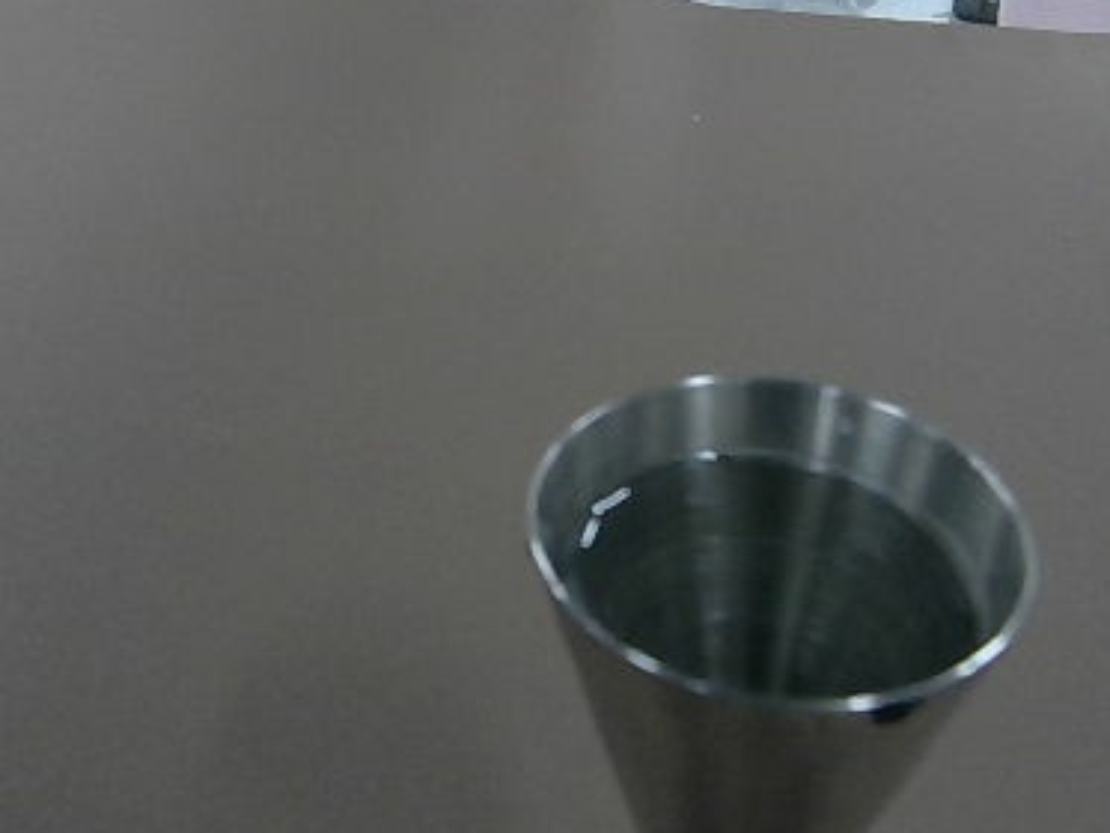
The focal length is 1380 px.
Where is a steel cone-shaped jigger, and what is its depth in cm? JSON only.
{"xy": [784, 572], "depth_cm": 15.2}
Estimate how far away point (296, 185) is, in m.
0.438
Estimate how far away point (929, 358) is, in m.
0.361
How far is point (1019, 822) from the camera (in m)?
0.239
